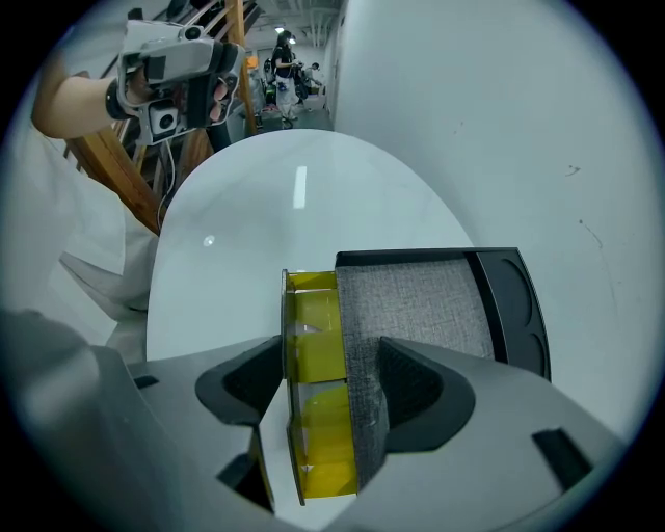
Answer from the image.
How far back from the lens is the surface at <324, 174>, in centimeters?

28.9 cm.

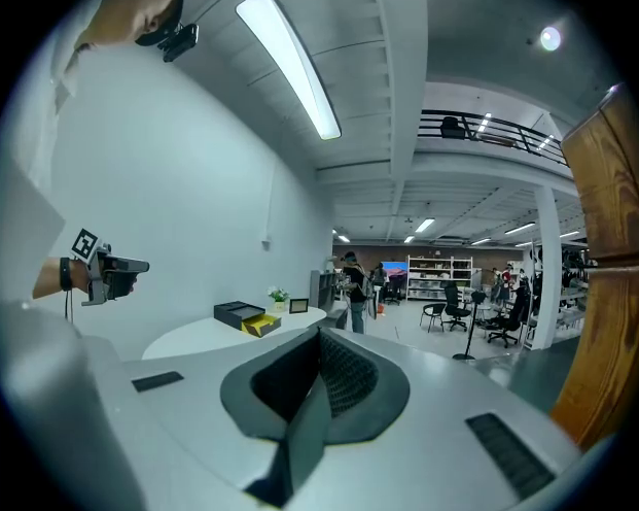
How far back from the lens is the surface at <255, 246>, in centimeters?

120.5 cm.

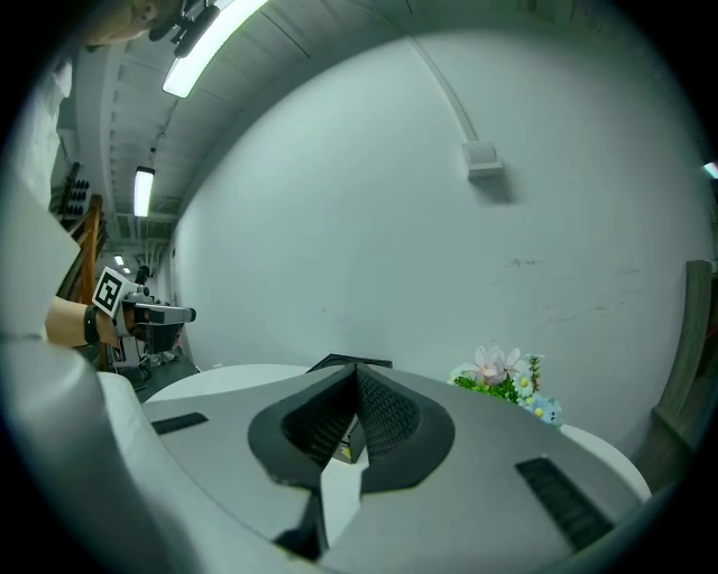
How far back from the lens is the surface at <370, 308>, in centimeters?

49.4 cm.

